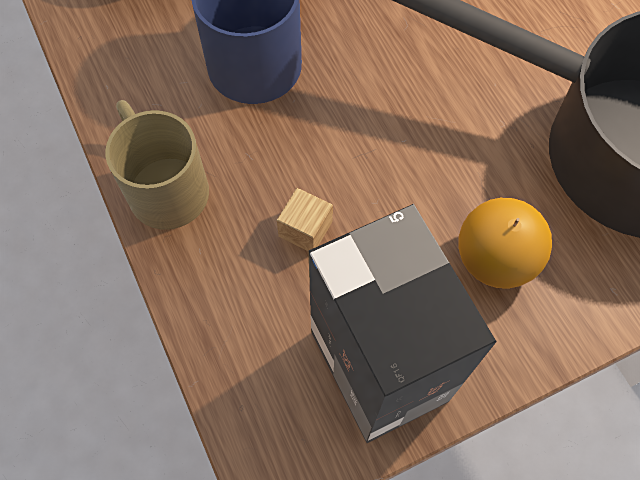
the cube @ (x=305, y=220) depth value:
593 mm
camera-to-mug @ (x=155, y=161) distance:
649 mm
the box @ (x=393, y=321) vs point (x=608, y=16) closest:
the box @ (x=393, y=321)
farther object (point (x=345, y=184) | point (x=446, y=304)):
point (x=345, y=184)
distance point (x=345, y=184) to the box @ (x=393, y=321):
248 mm
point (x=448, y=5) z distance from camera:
579 mm
